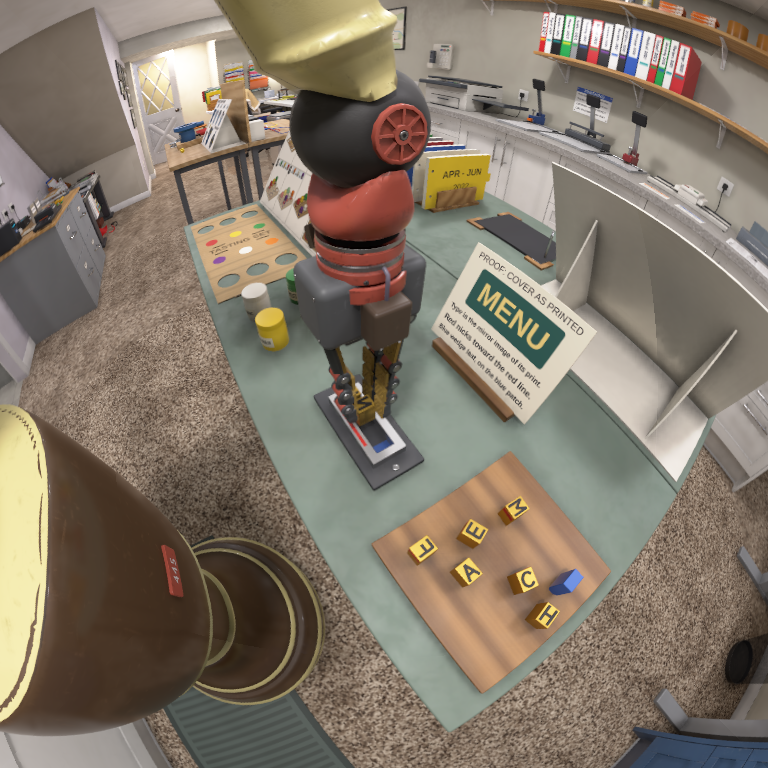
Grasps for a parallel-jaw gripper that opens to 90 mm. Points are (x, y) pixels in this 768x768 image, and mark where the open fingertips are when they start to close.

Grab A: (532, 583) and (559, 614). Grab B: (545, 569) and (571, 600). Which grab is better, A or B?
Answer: B

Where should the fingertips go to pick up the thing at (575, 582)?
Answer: [[548, 573], [570, 594]]

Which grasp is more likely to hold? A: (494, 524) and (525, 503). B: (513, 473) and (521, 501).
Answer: A

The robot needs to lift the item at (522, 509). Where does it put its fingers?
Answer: [[495, 496], [525, 530]]

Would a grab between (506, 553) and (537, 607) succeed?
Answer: No

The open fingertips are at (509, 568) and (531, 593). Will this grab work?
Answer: Yes

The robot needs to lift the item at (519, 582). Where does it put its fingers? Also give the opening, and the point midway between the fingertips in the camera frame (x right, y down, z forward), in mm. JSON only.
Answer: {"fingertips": [[509, 559], [528, 605]], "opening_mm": 55, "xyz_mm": [138, 202, 298]}

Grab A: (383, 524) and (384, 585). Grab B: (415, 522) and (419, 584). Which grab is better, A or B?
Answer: B

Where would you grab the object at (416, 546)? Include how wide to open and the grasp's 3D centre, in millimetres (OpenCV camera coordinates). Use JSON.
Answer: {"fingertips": [[402, 565], [437, 540]], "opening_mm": 44, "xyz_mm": [37, 169, 320]}

